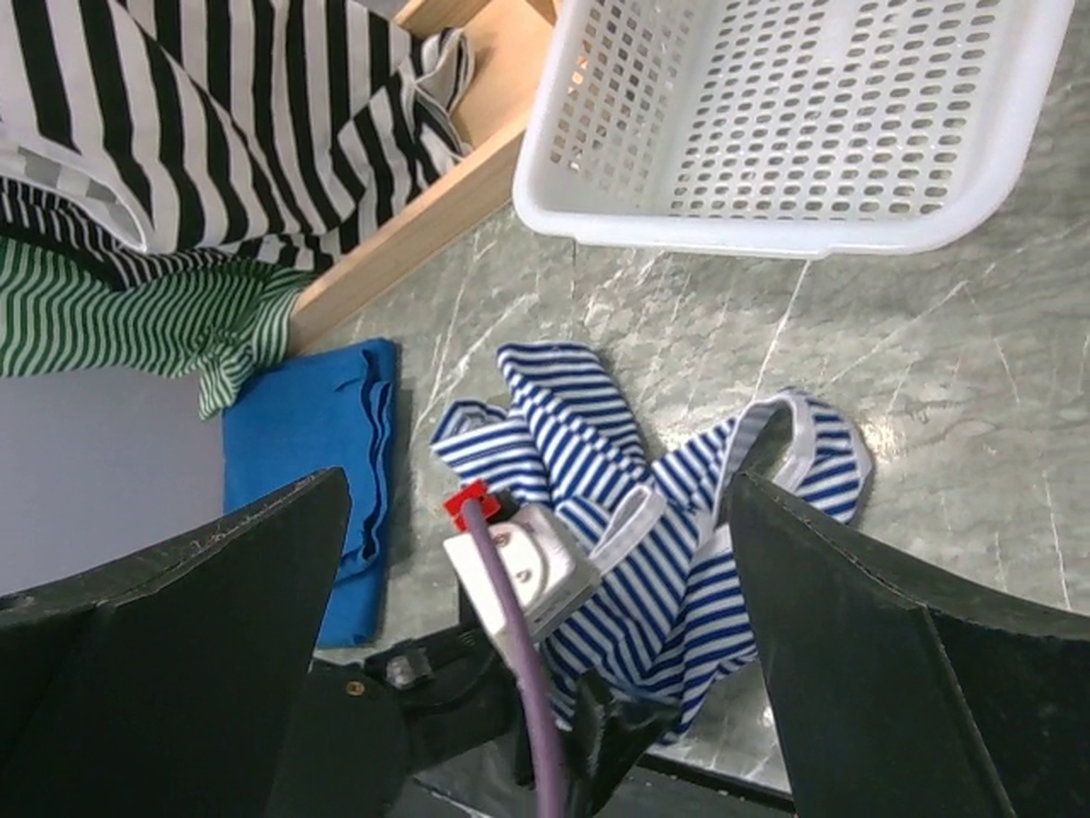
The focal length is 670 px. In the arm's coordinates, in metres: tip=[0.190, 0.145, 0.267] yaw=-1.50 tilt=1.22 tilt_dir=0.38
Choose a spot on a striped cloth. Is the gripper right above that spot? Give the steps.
Striped cloth: pixel (665, 626)
Where the gripper would land: (873, 531)
Gap right in the image ≈ -0.106 m
Gap up in the image ≈ -0.051 m
Image right, in the arm's axes = (cos(yaw), sin(yaw)) = (cos(-1.50), sin(-1.50)) = (0.071, -0.997)
Image up, in the arm's axes = (-sin(yaw), cos(yaw)) = (0.997, 0.071)
Move = gap right × image right + gap up × image up = -0.106 × (0.071, -0.997) + (-0.051) × (0.997, 0.071) = (-0.058, 0.102) m
Goal = tip + move = (0.190, 0.145) + (-0.058, 0.102) = (0.132, 0.247) m
Distance to move = √((-0.058)² + 0.102²) = 0.117 m
Lined up (within 0.02 m)? 0.117 ≥ 0.02, so no
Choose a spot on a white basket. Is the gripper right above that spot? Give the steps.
White basket: pixel (804, 128)
Where the gripper would land: (873, 531)
Gap right in the image ≈ -0.014 m
Gap up in the image ≈ 0.242 m
Image right, in the arm's axes = (cos(yaw), sin(yaw)) = (cos(-1.50), sin(-1.50)) = (0.071, -0.997)
Image up, in the arm's axes = (-sin(yaw), cos(yaw)) = (0.997, 0.071)
Move = gap right × image right + gap up × image up = -0.014 × (0.071, -0.997) + 0.242 × (0.997, 0.071) = (0.240, 0.031) m
Goal = tip + move = (0.190, 0.145) + (0.240, 0.031) = (0.430, 0.176) m
Distance to move = √(0.240² + 0.031²) = 0.242 m
Lined up (within 0.02 m)? 0.242 ≥ 0.02, so no
